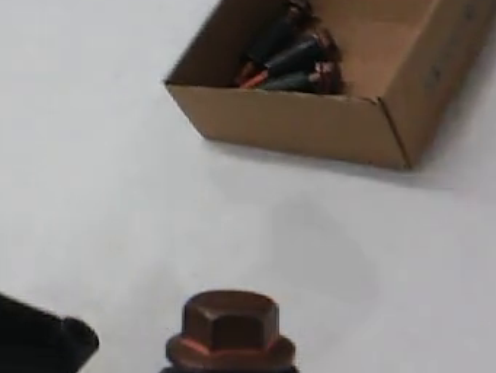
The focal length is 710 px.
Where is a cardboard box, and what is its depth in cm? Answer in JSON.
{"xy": [438, 25], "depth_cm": 34.5}
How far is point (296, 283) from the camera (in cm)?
33.5
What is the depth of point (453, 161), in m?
0.332
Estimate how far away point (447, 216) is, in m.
0.318
